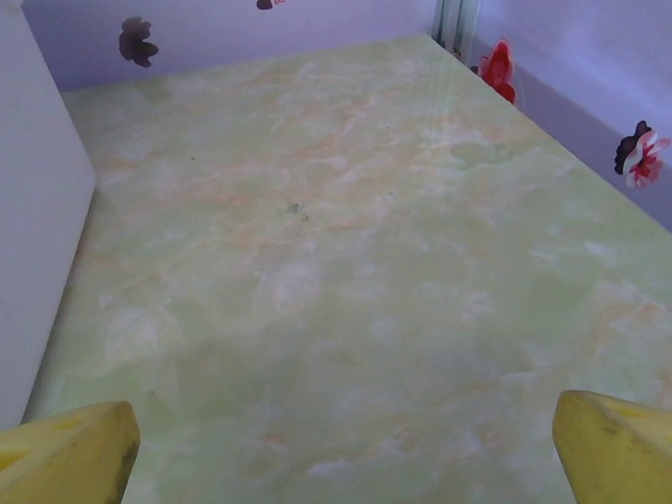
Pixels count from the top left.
I'd like to know which is nearer the camera: point [217, 183] or point [253, 36].

point [217, 183]

I'd like to know which is nearer the camera: point [400, 263] or point [422, 137].

point [400, 263]

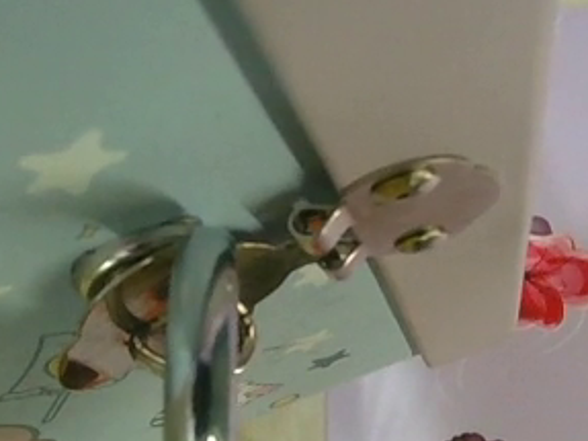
I'd like to know which is nearer the camera: point [586, 405] or point [154, 105].

point [154, 105]

